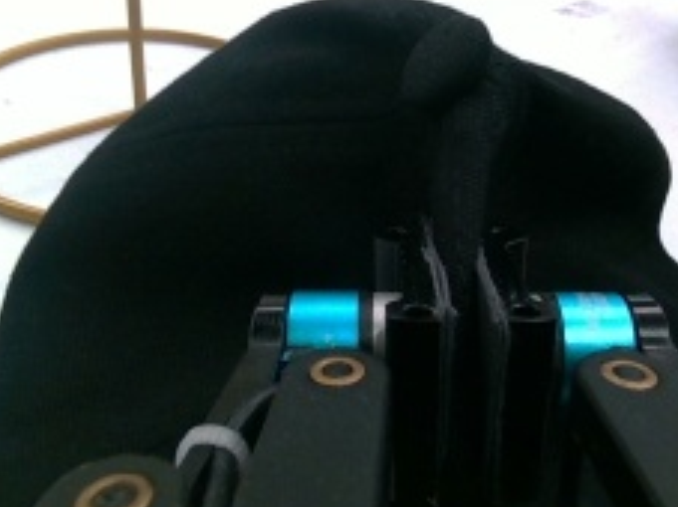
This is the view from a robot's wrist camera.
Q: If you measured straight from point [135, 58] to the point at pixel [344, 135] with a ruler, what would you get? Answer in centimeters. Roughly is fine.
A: About 16 centimetres.
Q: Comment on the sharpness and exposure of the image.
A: Soft and grainy, with dark shadows and a bright background
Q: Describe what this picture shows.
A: A black gripper with shiny blue parts is closed around or close to a large, dark fabric item on a white surface, with a tan rod frame partly visible at the left.
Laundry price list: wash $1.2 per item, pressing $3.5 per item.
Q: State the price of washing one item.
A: Washing one item costs $1.2.
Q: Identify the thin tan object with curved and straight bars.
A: A rod or wire frame
